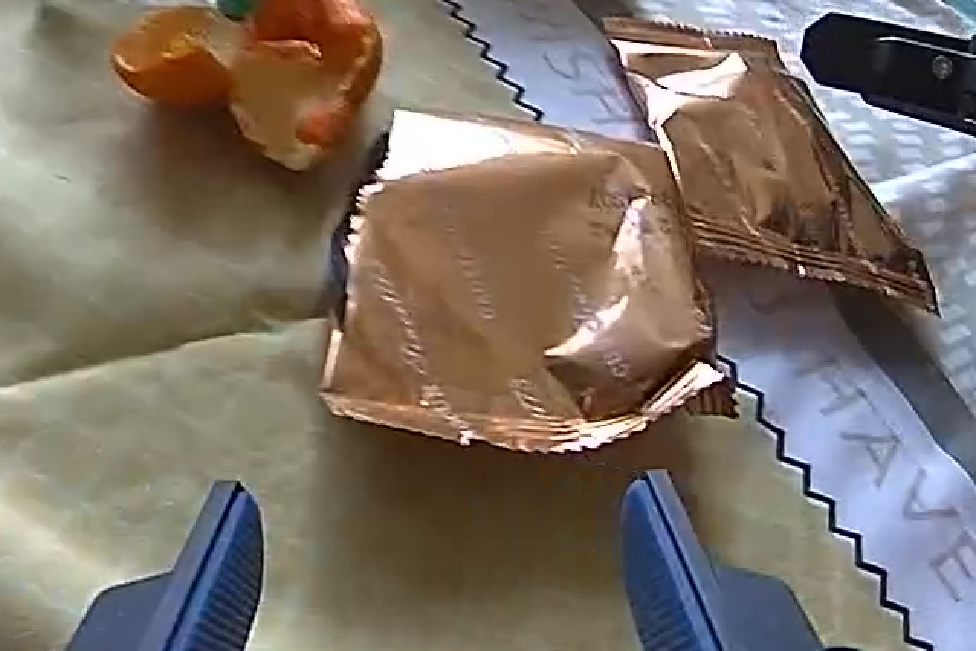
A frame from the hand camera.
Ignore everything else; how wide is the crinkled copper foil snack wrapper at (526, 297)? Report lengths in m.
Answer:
Approximately 0.073 metres
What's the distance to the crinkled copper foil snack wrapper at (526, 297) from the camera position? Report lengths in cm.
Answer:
Approximately 17.6 centimetres
